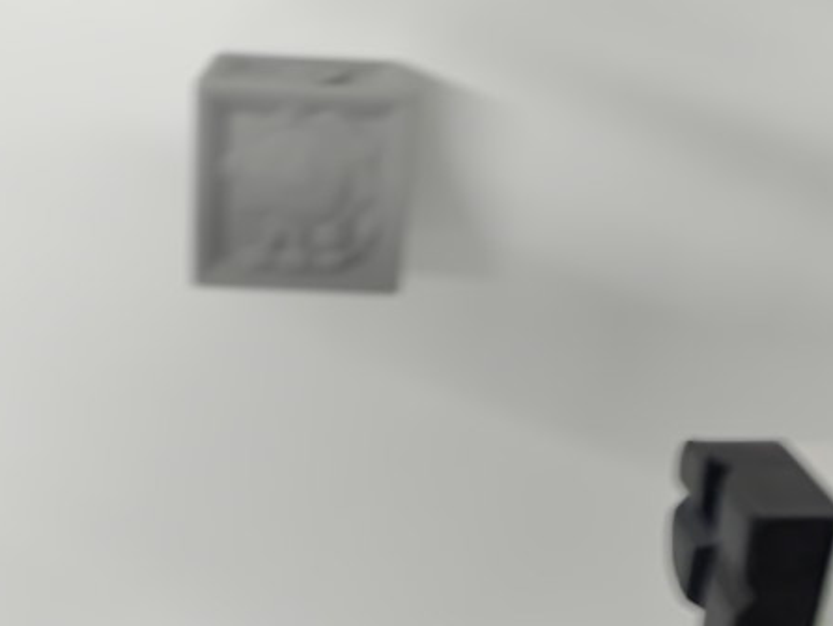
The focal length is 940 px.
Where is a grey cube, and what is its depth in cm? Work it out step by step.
Pixel: (307, 146)
Endpoints: (199, 168), (411, 178)
Size in the image = sqrt((411 - 199)^2 + (178 - 168)^2) = 212 px
Actual size: about 5.3 cm
Depth = focal length * actual size / size in the image = 940 * 5.3 / 212 = 23.5 cm
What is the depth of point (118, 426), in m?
0.31
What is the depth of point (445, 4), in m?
0.27
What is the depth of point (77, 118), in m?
0.28
